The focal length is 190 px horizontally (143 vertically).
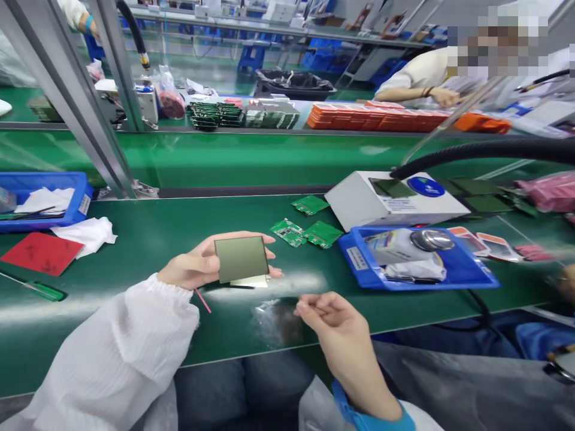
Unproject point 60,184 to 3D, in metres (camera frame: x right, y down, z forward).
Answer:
(-0.435, -0.083, 0.248)

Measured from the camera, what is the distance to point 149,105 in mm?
441

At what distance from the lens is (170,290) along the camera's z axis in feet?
0.623

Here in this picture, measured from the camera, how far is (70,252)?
0.210 meters

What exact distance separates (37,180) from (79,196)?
0.395 feet

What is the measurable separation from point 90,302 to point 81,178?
0.896 feet

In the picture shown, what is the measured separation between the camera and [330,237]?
43.7cm

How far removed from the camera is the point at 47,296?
166 mm

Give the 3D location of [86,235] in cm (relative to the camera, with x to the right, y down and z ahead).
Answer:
(-32.4, 4.4, 22.4)

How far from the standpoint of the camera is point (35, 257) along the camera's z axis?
0.591ft

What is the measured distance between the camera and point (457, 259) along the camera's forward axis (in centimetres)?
49.6

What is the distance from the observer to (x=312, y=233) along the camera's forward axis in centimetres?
43.2

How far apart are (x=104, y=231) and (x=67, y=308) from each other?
15.2 centimetres

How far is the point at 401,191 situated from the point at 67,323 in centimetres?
60.1

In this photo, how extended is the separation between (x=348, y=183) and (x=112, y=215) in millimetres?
472

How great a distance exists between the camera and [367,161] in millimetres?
1648

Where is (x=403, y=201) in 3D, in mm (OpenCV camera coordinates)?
(179, -31, 420)
